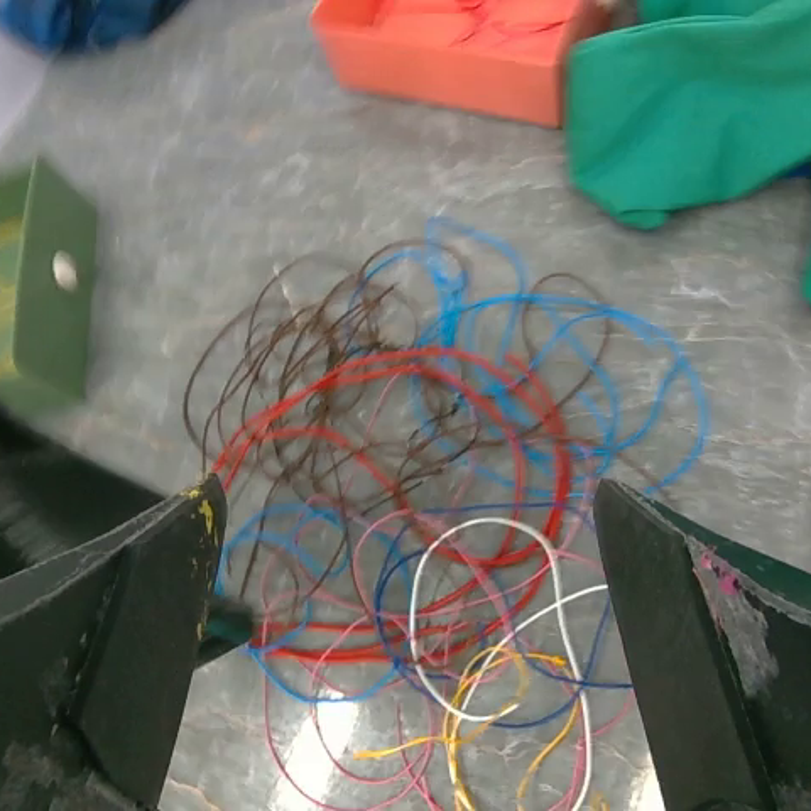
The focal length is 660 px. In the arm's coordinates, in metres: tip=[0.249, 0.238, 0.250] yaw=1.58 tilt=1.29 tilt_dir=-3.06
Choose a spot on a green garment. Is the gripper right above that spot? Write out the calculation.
Green garment: at (745, 88)
Going straight down, the gripper lands at: (518, 615)
Error right in the image ≈ 0.155 m
Error up in the image ≈ 0.272 m
Image right, in the arm's axes = (cos(yaw), sin(yaw)) = (cos(1.58), sin(1.58)) = (-0.009, 1.000)
Image up, in the arm's axes = (-sin(yaw), cos(yaw)) = (-1.000, -0.009)
Move = error right · image right + error up · image up = 0.155 · (-0.009, 1.000) + 0.272 · (-1.000, -0.009) = (-0.273, 0.153) m
New position = tip + move = (0.249, 0.238) + (-0.273, 0.153) = (-0.024, 0.391) m
Length of the move = √((-0.273)² + 0.153²) = 0.313 m
Lined up (within 0.02 m)? 0.313 ≥ 0.02, so no
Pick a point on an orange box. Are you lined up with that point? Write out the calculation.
Orange box: at (490, 58)
Going straight down, the gripper lands at: (518, 615)
Error right in the image ≈ 0.012 m, ignoring height (the point only appears left of the landing spot because of the viewpoint)
Error up in the image ≈ 0.345 m
Image right, in the arm's axes = (cos(yaw), sin(yaw)) = (cos(1.58), sin(1.58)) = (-0.009, 1.000)
Image up, in the arm's axes = (-sin(yaw), cos(yaw)) = (-1.000, -0.009)
Move = error right · image right + error up · image up = 0.012 · (-0.009, 1.000) + 0.345 · (-1.000, -0.009) = (-0.345, 0.009) m
New position = tip + move = (0.249, 0.238) + (-0.345, 0.009) = (-0.096, 0.247) m
Length of the move = √((-0.345)² + 0.009²) = 0.345 m
Lined up (within 0.02 m)? 0.345 ≥ 0.02, so no
